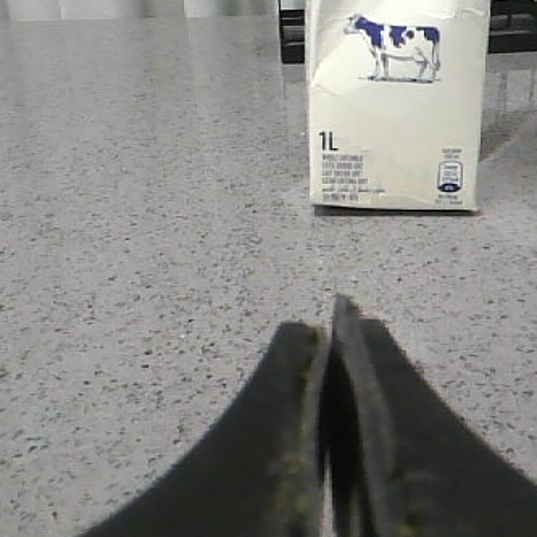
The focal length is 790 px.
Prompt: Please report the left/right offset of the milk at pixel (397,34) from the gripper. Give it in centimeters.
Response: Should be 3.2 cm to the right.

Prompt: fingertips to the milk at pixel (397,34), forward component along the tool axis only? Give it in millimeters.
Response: The milk at pixel (397,34): 218 mm.

